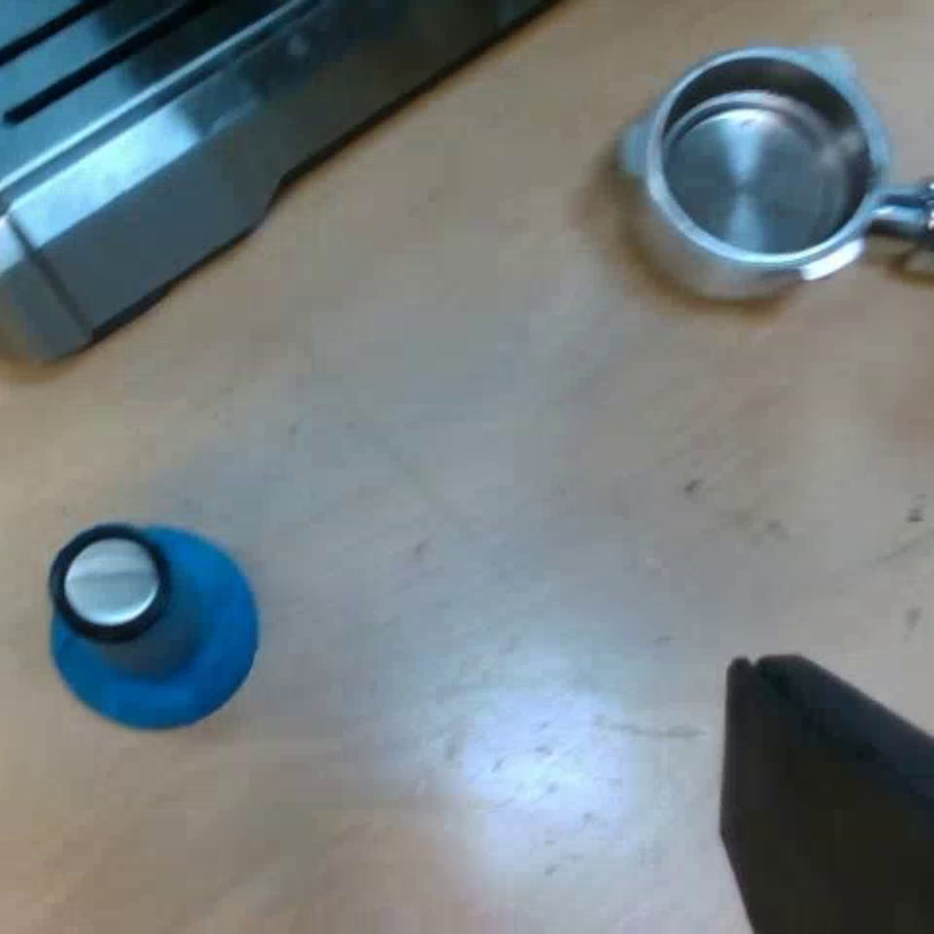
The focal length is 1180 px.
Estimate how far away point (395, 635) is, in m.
0.300
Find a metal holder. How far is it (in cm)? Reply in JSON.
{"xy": [763, 172], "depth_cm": 31.6}
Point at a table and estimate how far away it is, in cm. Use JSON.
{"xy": [524, 526], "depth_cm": 30.8}
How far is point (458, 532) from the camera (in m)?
0.307
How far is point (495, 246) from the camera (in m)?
0.330
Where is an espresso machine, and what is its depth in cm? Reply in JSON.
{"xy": [137, 139], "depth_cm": 27.7}
